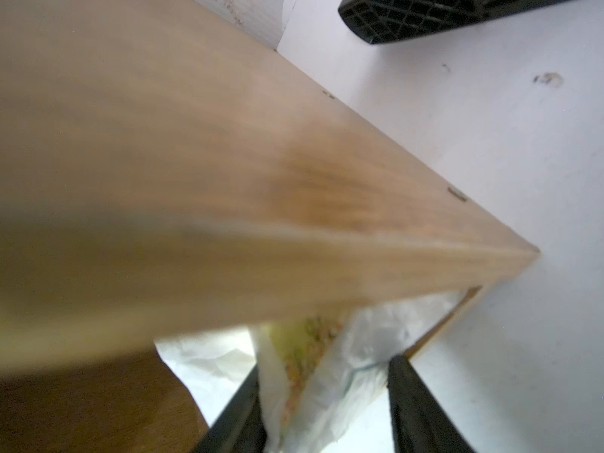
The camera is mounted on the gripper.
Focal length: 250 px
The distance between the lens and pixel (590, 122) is 0.066 m.
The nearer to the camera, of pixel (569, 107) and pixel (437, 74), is pixel (569, 107).
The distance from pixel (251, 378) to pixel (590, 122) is 0.120 m.
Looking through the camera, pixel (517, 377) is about 0.078 m away.
